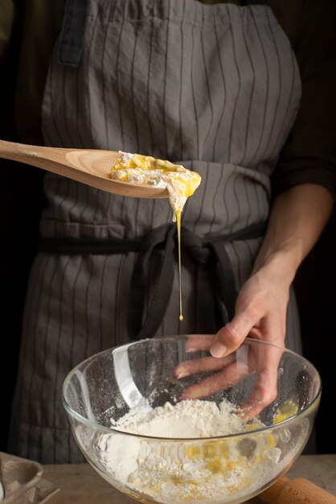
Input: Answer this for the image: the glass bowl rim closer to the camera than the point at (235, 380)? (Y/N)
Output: Y
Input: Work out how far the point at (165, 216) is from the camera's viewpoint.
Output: Approximately 1.20 m
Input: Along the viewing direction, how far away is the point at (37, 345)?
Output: Approximately 1.25 m
